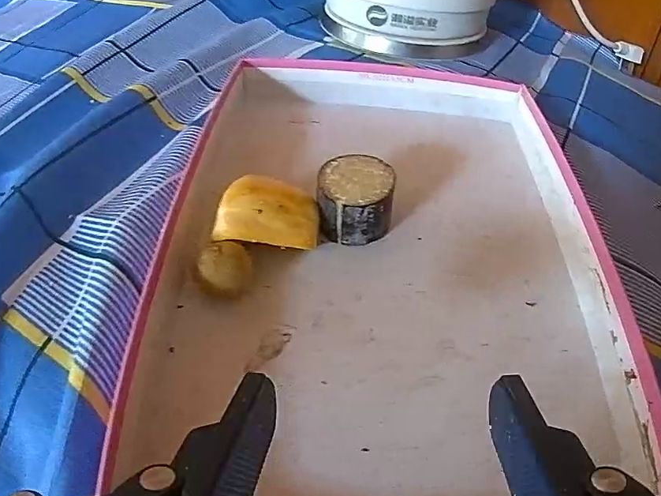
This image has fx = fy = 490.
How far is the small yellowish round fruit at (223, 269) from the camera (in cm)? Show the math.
Real size ≈ 2.2 cm
Edges: (223, 242), (223, 297)
Apparent size = 297 - 242 = 55 px
Distance = focal length · real size / apparent size = 490 · 2.2 / 55 = 19.6 cm
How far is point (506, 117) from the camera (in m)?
0.31
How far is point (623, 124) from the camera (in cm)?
34.8
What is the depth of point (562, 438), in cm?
8.7
